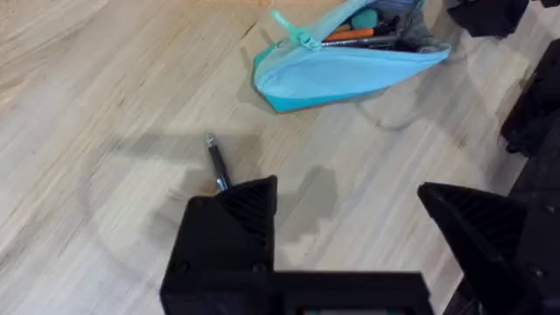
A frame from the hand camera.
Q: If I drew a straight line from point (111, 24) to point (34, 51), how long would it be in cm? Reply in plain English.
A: 8.4 centimetres or so.
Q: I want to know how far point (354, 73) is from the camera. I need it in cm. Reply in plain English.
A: 36.2 centimetres.
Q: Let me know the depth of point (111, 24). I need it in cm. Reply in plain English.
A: Close to 36.2 centimetres.
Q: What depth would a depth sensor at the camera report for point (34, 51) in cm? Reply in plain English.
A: I'd say 34.2 centimetres.
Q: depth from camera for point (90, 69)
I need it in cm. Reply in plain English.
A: Its depth is about 35.5 centimetres.
